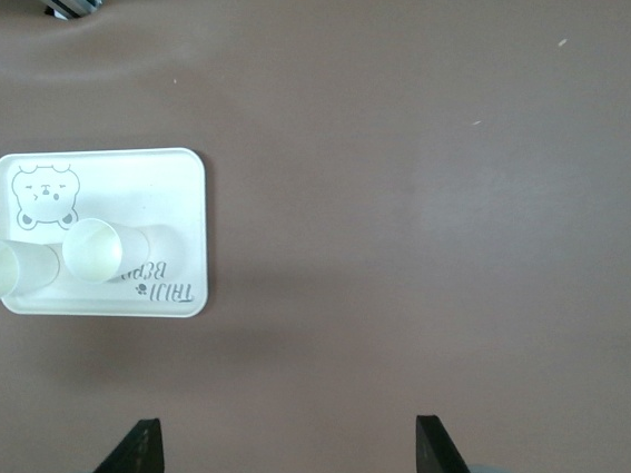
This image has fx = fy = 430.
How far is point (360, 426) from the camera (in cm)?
55.3
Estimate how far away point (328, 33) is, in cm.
52.4
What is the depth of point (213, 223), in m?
0.562
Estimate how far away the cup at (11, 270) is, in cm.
51.8
